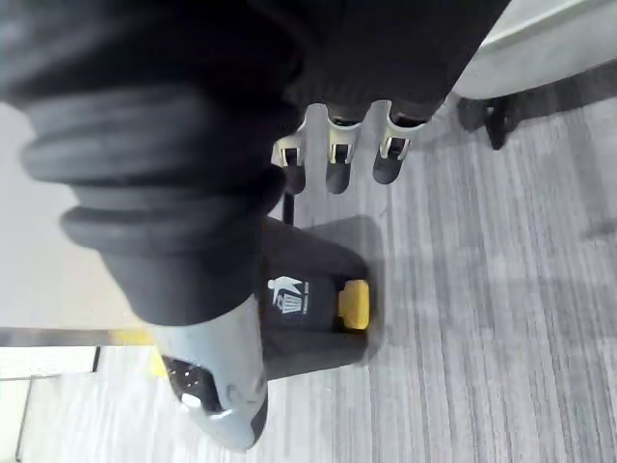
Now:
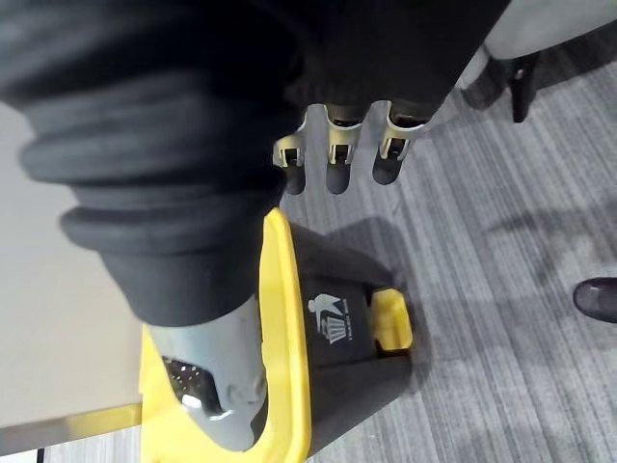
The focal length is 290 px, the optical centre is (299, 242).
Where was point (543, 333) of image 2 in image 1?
[467, 337]
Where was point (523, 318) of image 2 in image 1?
[455, 322]
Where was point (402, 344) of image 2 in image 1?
[359, 325]
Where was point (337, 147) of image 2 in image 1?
on the gripper
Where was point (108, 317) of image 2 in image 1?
hidden
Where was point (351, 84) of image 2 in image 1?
on the gripper
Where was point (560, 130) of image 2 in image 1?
[528, 164]
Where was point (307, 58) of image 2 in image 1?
on the gripper
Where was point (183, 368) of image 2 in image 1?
on the gripper
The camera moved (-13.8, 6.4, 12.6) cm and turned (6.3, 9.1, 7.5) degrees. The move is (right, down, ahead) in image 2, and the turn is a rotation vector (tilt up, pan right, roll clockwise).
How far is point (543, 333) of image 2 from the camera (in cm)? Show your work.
Match in image 1: (467, 337)
Lens distortion: small
With the camera's turn undone = (467, 337) rotated by (-6.3, -9.1, -7.5) degrees = (427, 345)
Disparity in x = 427 - 543 = -116 px
Pixels from centre = 427 - 299 = 128 px
Depth = (focal length * move right - pixels from centre * move ahead) / disparity = (290 * (-13.8) - 128 * 12.6) / (-116) = (-4002 - 1612.8) / (-116) = -5614.8 / (-116) = 48.4 cm
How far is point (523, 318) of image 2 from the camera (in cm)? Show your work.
Match in image 1: (455, 322)
Lens distortion: small
With the camera's turn undone = (455, 322) rotated by (-6.3, -9.1, -7.5) degrees = (414, 333)
Disparity in x = 414 - 523 = -109 px
Pixels from centre = 414 - 299 = 115 px
Depth = (focal length * move right - pixels from centre * move ahead) / disparity = (290 * (-13.8) - 115 * 12.6) / (-109) = (-4002 - 1449) / (-109) = -5451 / (-109) = 50.0 cm
